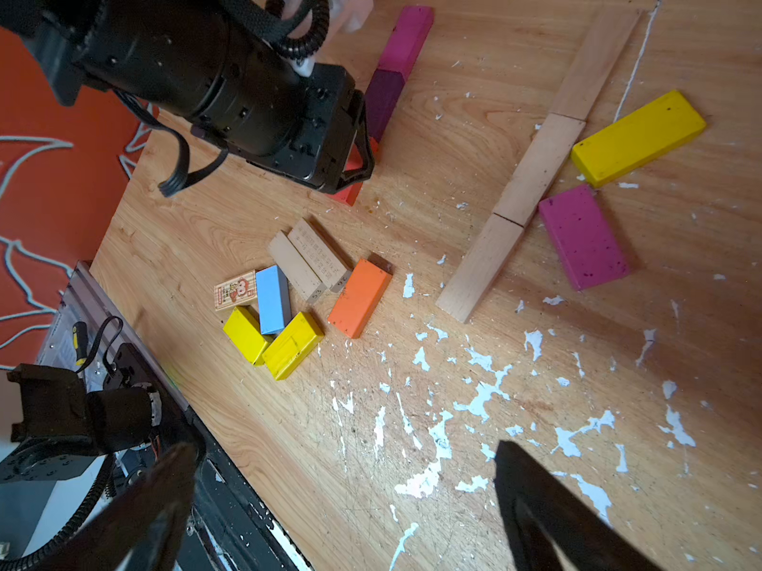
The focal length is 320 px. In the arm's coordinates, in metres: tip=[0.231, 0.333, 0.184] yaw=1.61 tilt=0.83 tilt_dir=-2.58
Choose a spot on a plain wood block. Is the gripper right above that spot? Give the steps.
Plain wood block: at (467, 286)
Where the gripper would land: (454, 401)
Gap right in the image ≈ 0.017 m
Gap up in the image ≈ 0.076 m
Image right, in the arm's axes = (cos(yaw), sin(yaw)) = (cos(1.61), sin(1.61)) = (-0.039, 0.999)
Image up, in the arm's axes = (-sin(yaw), cos(yaw)) = (-0.999, -0.039)
Move = gap right * image right + gap up * image up = 0.017 * (-0.039, 0.999) + 0.076 * (-0.999, -0.039) = (-0.077, 0.014) m
Goal = tip + move = (0.231, 0.333) + (-0.077, 0.014) = (0.154, 0.347) m
Length of the move = sqrt((-0.077)^2 + 0.014^2) = 0.078 m
Lined up (within 0.02 m)? 0.078 >= 0.02, so no
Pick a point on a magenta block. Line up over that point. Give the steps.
Magenta block: at (582, 236)
Where the gripper would land: (454, 401)
Gap right in the image ≈ 0.088 m
Gap up in the image ≈ 0.101 m
Image right, in the arm's axes = (cos(yaw), sin(yaw)) = (cos(1.61), sin(1.61)) = (-0.039, 0.999)
Image up, in the arm's axes = (-sin(yaw), cos(yaw)) = (-0.999, -0.039)
Move = gap right * image right + gap up * image up = 0.088 * (-0.039, 0.999) + 0.101 * (-0.999, -0.039) = (-0.104, 0.084) m
Goal = tip + move = (0.231, 0.333) + (-0.104, 0.084) = (0.127, 0.417) m
Length of the move = sqrt((-0.104)^2 + 0.084^2) = 0.134 m
Already lined up (within 0.02 m)? 0.134 >= 0.02, so no
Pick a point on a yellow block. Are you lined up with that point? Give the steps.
Yellow block: at (665, 123)
Where the gripper would land: (454, 401)
Gap right in the image ≈ 0.138 m
Gap up in the image ≈ 0.162 m
Image right, in the arm's axes = (cos(yaw), sin(yaw)) = (cos(1.61), sin(1.61)) = (-0.039, 0.999)
Image up, in the arm's axes = (-sin(yaw), cos(yaw)) = (-0.999, -0.039)
Move = gap right * image right + gap up * image up = 0.138 * (-0.039, 0.999) + 0.162 * (-0.999, -0.039) = (-0.167, 0.132) m
Goal = tip + move = (0.231, 0.333) + (-0.167, 0.132) = (0.064, 0.465) m
Length of the move = sqrt((-0.167)^2 + 0.132^2) = 0.213 m
Lined up (within 0.02 m)? 0.213 >= 0.02, so no
